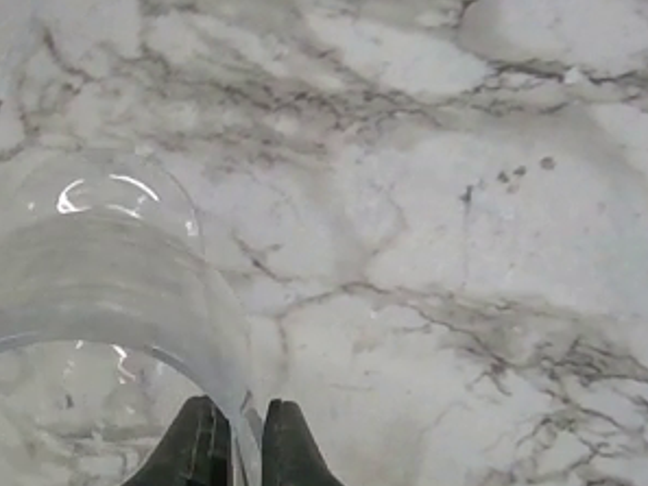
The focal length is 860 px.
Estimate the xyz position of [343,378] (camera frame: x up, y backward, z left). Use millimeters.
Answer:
(-56, -348, -8)

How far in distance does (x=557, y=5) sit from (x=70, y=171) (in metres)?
0.209

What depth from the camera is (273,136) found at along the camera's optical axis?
13.79 inches

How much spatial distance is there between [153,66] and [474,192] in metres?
0.140

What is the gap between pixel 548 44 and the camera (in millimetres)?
362

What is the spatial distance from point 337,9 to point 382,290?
0.115 meters

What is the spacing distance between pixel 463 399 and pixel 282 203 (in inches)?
4.32

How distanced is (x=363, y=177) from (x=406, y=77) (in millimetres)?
44

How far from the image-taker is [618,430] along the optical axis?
0.357m

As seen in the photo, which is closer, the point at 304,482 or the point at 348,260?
the point at 304,482

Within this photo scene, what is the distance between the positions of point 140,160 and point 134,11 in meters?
0.059

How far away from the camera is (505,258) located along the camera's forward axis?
14.03 inches

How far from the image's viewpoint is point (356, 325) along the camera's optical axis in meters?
0.350

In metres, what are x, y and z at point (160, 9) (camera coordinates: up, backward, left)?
(0.093, -0.349, 0.066)

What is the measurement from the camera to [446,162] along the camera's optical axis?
0.356m

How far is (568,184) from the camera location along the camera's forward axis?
1.181 ft

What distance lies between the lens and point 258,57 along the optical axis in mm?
351

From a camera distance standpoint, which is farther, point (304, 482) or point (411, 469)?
point (411, 469)

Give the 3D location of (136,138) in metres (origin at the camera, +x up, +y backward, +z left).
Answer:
(0.042, -0.345, 0.076)

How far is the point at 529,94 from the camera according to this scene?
0.360 metres
